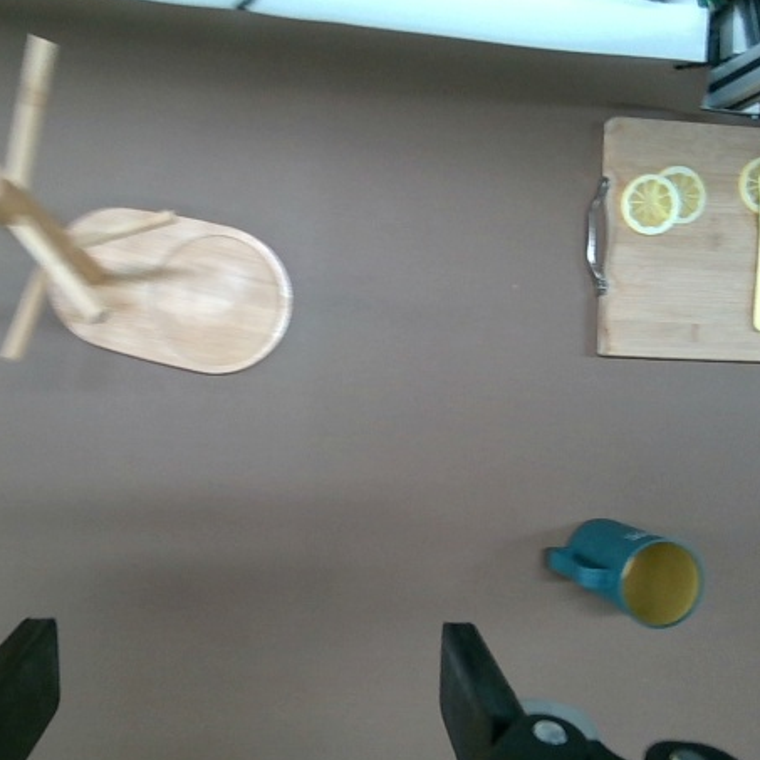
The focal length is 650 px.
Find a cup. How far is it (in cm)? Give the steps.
Pixel: (636, 569)
Opposite edges: (609, 600), (648, 533)
Span in pixels = sqrt((648 - 609)^2 + (600 - 533)^2) = 78 px
Real span: about 6.9 cm
Distance = focal length * real span / span in pixels = 650 * 6.9 / 78 = 57.5 cm
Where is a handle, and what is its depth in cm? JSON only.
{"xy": [603, 187], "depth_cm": 64.4}
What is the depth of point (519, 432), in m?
0.649
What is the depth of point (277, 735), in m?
0.626
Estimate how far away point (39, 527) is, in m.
0.593
